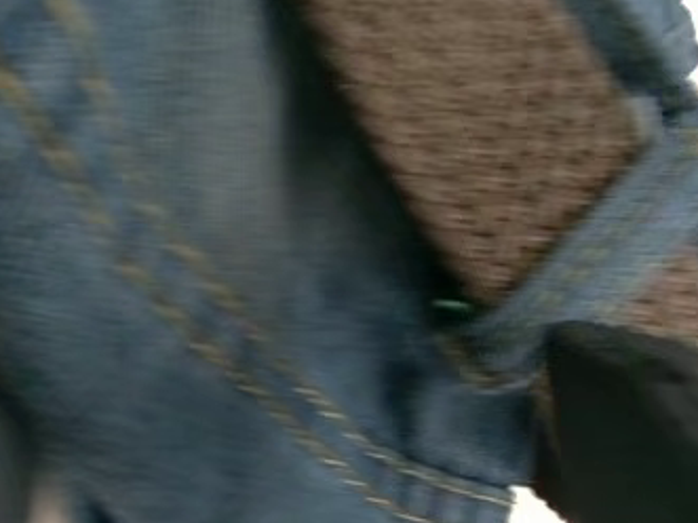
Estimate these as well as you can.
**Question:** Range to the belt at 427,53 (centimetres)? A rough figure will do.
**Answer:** The depth is 11 centimetres.

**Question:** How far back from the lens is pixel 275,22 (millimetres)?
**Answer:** 104 millimetres.

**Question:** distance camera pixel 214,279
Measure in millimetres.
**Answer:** 95 millimetres.

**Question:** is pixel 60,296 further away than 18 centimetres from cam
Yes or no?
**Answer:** no

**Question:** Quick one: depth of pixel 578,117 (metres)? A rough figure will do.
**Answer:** Roughly 0.12 metres.

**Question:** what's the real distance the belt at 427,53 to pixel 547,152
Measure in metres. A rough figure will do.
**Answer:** Just about 0.02 metres.

